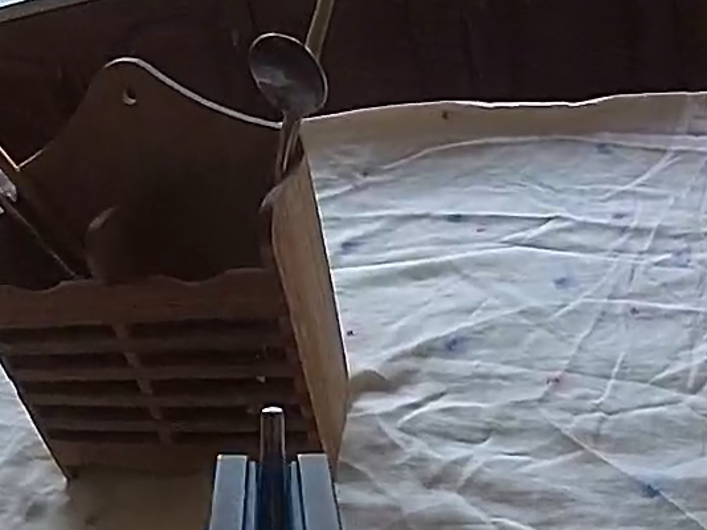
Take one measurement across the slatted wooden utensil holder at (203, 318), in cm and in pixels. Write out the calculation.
Real size ≈ 18.9 cm
Opposite edges: (109, 64), (174, 470)
Apparent size = √((174 − 109)² + (470 − 64)²) = 411 px
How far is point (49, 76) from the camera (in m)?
1.496
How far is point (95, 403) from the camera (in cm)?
36.6
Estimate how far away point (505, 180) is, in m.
0.545
